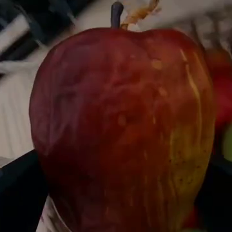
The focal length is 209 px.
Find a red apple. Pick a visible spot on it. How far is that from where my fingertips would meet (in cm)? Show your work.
Where the fingertips would meet: at (120, 154), depth ~ 11.0 cm
Red apple: at (122, 129), depth ~ 6.4 cm
Ahead = object depth - fingertip depth = 6.4 - 11.0 = -4.6 cm
Right of the fingertips ~ -0.4 cm
Down from the fingertips ~ -1.6 cm
Total distance = sqrt(ahead**2 + right**2 + down**2) = sqrt((-4.6)**2 + (-0.4)**2 + (-1.6)**2) = 4.9 cm
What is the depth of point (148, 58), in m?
0.064
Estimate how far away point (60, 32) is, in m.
0.576
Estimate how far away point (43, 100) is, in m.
0.073
